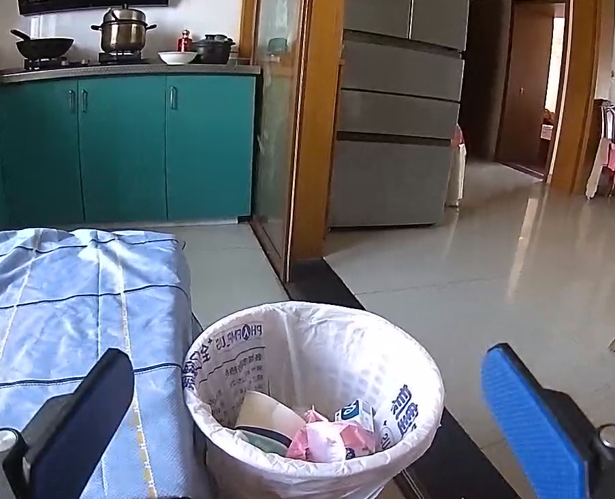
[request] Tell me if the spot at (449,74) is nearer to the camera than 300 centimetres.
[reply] yes
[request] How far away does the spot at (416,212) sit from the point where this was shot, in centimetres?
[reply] Roughly 225.4 centimetres from the viewpoint.
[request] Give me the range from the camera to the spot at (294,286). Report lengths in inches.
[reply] Maybe 62.8 inches.
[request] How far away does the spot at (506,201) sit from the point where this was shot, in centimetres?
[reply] The depth is 306.5 centimetres.
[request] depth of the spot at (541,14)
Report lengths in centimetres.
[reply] Estimated at 383.7 centimetres.
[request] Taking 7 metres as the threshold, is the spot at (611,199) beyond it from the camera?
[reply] no
